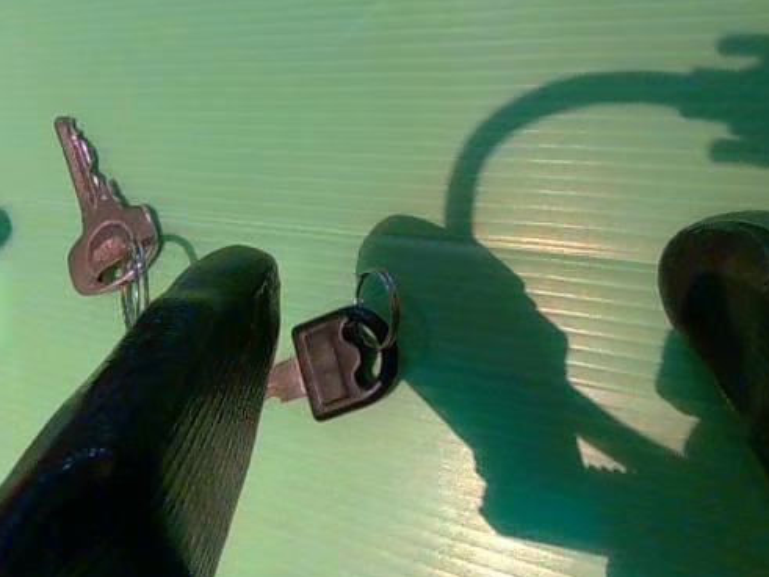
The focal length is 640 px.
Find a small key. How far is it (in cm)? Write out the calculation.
Location: (329, 370)
Edge pixels: (312, 320), (346, 411)
Size in the image = √((346 − 312)² + (411 − 320)²) = 97 px
Real size ≈ 1.8 cm
Distance = focal length × real size / size in the image = 640 × 1.8 / 97 = 11.9 cm
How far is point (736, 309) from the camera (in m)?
0.09
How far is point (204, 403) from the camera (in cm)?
7.0
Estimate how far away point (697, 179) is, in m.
0.10
